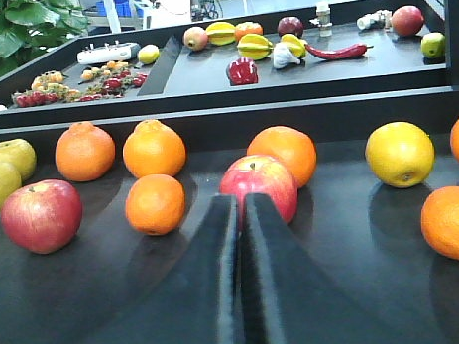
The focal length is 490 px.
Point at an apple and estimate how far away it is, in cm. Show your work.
Position in the image: (42, 214)
Edge pixels: (32, 184), (54, 251)
Apparent size = √((54 − 32)² + (251 − 184)²) = 71 px
True size ≈ 9.0 cm
Depth = focal length × true size ÷ apparent size = 490 × 9.0 ÷ 71 = 62.1 cm
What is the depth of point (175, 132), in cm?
84.8
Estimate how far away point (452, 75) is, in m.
0.763
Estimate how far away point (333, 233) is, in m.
0.576
